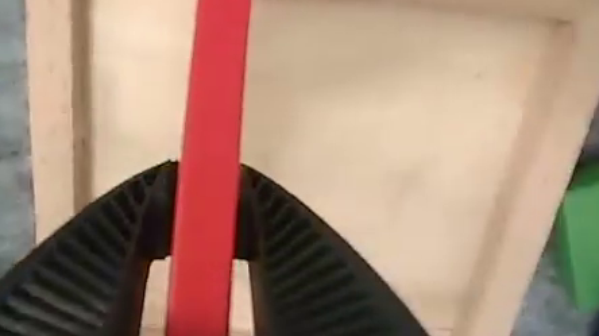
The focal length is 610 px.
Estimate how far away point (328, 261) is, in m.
0.10
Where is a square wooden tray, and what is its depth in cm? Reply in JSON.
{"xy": [53, 61], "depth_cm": 13.8}
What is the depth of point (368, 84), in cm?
14.1
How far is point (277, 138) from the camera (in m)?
0.15
